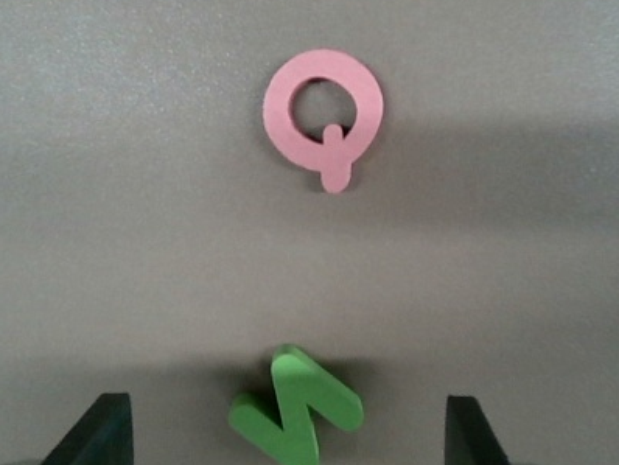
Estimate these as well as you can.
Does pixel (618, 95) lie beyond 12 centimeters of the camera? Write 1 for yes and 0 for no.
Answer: 1
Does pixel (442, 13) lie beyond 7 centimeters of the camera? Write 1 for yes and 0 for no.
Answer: 1
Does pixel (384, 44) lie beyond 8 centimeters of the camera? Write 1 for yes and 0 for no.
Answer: 1
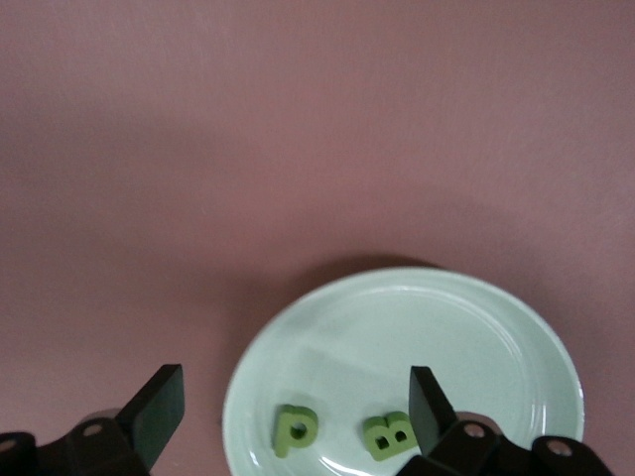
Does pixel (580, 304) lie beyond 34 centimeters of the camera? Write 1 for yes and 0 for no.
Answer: 0
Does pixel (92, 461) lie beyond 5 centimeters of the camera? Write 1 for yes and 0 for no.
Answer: 1
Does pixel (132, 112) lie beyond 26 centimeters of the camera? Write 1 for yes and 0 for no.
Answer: 0
